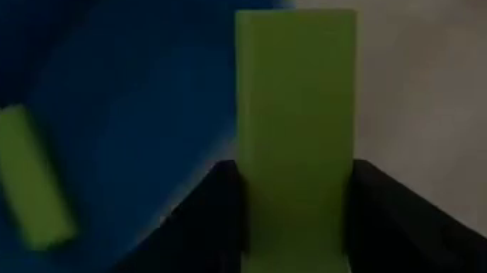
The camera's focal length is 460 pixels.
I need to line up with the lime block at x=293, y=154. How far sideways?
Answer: 0.1 inches to the left or so.
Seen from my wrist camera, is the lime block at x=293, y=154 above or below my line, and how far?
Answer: Around 0.6 inches up, I think.
